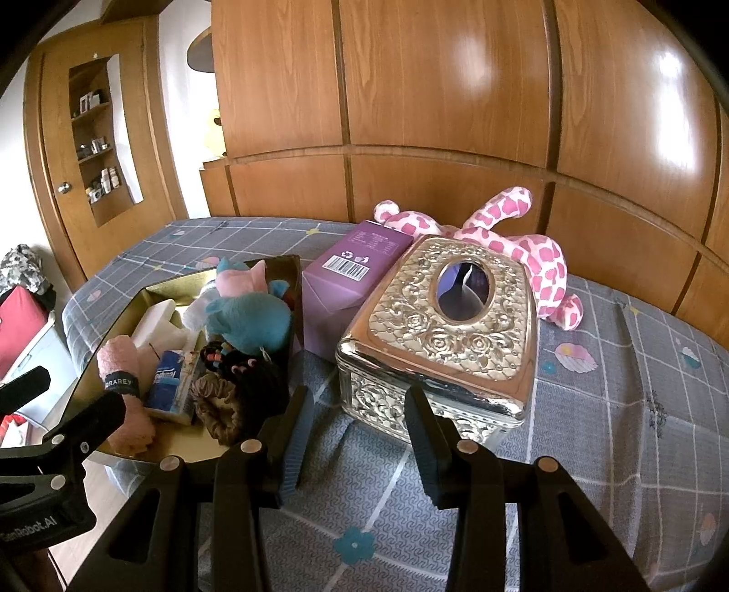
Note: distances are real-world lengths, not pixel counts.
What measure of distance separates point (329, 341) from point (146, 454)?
226 mm

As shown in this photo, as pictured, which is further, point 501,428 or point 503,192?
point 503,192

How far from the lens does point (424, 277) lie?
0.643 feet

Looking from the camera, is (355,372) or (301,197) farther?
(301,197)

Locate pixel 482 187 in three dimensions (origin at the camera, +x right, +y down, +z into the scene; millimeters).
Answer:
(216, -227, 416)

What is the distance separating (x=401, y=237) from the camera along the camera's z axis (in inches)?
10.81

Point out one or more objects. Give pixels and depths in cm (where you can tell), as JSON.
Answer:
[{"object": "grey checked sheet", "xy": [615, 410]}, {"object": "silver tissue box", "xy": [447, 328], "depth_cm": 15.8}, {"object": "purple carton", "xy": [351, 278], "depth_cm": 21.9}, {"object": "pink spotted plush", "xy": [524, 246], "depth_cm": 24.2}]

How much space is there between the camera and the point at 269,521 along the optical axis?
0.522ft

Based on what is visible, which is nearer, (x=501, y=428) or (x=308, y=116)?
(x=501, y=428)

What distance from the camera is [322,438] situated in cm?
21.4

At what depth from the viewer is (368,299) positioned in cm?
19.0

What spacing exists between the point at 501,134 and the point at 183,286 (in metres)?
0.559

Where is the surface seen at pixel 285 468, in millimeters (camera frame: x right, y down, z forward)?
(-21, 43, 70)

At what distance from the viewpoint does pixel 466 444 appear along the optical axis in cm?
7.4

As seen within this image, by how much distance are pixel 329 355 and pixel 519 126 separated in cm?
44.9

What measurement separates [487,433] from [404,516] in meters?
0.086

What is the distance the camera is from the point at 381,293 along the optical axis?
18.9 cm

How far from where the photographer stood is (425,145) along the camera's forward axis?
0.416 meters
